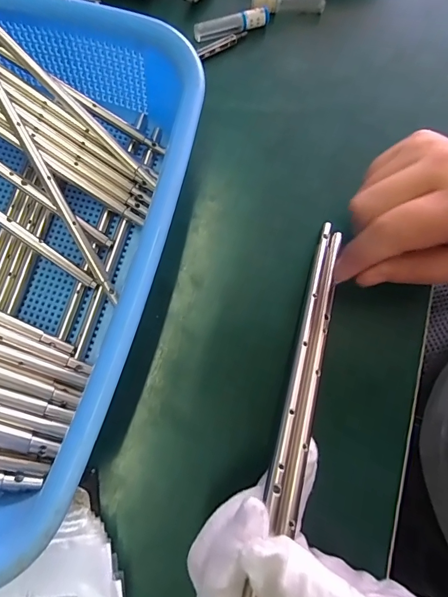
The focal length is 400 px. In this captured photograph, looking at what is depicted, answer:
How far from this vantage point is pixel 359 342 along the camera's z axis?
325 mm

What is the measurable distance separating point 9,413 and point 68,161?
0.148 m

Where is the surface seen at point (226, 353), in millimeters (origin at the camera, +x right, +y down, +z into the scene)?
(-1, 31, 251)

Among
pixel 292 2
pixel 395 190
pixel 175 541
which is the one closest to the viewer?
pixel 395 190

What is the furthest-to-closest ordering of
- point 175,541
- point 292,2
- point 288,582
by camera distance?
point 292,2
point 175,541
point 288,582

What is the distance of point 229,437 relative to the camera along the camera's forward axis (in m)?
0.248

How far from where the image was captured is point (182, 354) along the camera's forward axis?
0.250 m

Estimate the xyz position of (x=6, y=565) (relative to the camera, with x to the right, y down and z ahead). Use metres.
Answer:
(-0.084, 0.099, 0.156)

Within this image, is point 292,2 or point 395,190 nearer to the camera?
point 395,190

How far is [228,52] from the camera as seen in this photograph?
0.287 meters

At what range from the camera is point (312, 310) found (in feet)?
0.766

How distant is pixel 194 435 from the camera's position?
246 millimetres

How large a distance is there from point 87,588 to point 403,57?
0.404 meters

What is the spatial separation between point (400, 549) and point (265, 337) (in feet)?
0.788

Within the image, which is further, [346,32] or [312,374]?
[346,32]

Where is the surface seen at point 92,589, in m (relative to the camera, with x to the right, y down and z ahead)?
(-0.068, 0.142, 0.214)

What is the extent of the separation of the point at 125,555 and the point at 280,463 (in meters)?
0.104

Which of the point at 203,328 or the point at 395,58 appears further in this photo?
the point at 395,58

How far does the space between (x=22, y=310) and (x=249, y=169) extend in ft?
0.594

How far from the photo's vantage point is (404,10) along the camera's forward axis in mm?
318

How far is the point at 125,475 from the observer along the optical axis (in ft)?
0.773

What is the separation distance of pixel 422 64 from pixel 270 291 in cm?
21.9

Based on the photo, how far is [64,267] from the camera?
0.228 m
